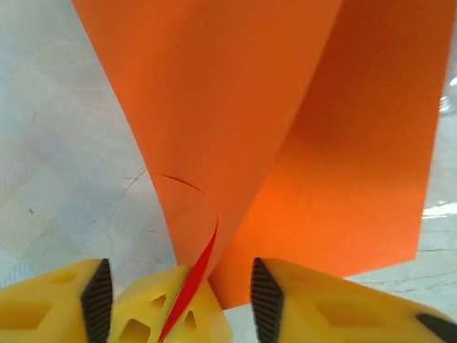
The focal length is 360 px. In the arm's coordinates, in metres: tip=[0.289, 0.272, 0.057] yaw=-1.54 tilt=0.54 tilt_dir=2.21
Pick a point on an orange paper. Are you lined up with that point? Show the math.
Orange paper: at (270, 48)
Spot straight below the gripper: (236, 166)
Gap right in the image ≈ 0.004 m
Gap up in the image ≈ 0.043 m
Image right, in the arm's axes = (cos(yaw), sin(yaw)) = (cos(-1.54), sin(-1.54)) = (0.031, -1.000)
Image up, in the arm's axes = (-sin(yaw), cos(yaw)) = (1.000, 0.031)
Move = gap right × image right + gap up × image up = 0.004 × (0.031, -1.000) + 0.043 × (1.000, 0.031) = (0.043, -0.003) m
New position = tip + move = (0.289, 0.272) + (0.043, -0.003) = (0.332, 0.269) m
Distance to move = √(0.043² + (-0.003)²) = 0.043 m
Lined up (within 0.02 m)? 0.043 ≥ 0.02, so no
